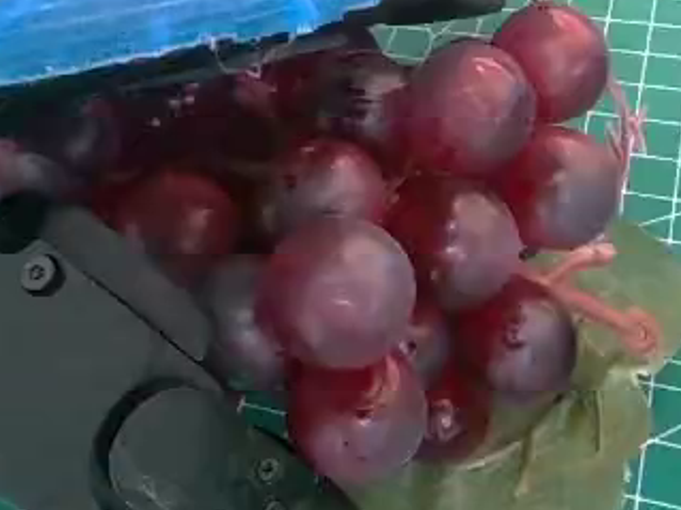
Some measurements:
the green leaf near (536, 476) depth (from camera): 0.127 m.
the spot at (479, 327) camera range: 0.119 m.
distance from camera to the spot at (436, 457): 0.127 m.
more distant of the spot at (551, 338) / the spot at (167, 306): The spot at (551, 338).
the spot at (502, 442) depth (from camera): 0.129 m.
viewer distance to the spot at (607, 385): 0.128 m.
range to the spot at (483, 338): 0.118 m.
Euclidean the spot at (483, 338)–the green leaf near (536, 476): 0.025 m.
